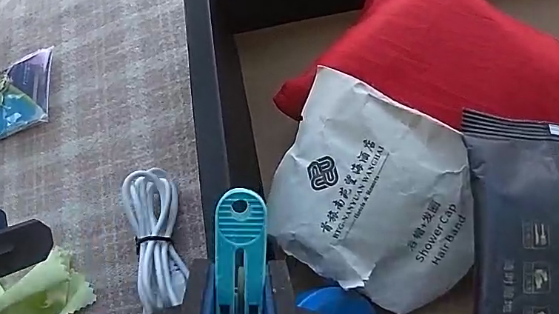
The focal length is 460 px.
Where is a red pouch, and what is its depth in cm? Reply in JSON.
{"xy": [437, 61], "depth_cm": 16.8}
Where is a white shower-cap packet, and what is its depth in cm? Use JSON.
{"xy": [369, 209], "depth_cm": 16.4}
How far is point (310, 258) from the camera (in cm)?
17.5
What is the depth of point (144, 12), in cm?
28.0
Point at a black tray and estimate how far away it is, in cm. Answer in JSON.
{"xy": [200, 75], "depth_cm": 19.1}
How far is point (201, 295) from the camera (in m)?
0.099
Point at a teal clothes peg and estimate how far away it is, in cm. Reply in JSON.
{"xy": [238, 253], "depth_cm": 10.7}
